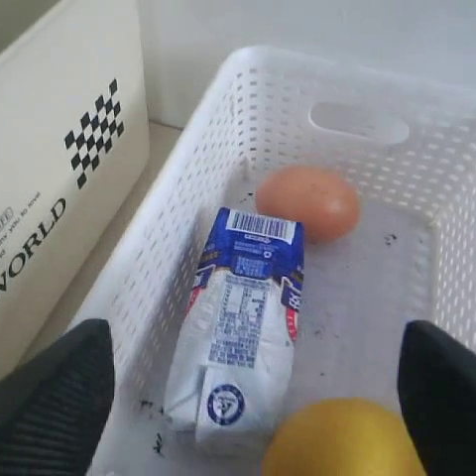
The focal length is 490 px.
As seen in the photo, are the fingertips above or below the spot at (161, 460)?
Above.
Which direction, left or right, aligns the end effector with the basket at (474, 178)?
Right.
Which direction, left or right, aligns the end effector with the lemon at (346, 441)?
Right.
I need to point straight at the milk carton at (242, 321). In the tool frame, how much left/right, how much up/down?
Left: 0.6 cm, down: 3.7 cm.
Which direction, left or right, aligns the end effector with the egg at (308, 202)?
Right.
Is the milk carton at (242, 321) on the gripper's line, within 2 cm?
No.
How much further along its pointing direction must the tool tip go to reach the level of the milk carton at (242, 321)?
7.4 cm.
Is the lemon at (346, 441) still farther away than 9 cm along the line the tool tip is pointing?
No.
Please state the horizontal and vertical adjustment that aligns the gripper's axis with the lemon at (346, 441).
Right: 3.1 cm, down: 6.2 cm.
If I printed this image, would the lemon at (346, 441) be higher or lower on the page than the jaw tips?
Lower.
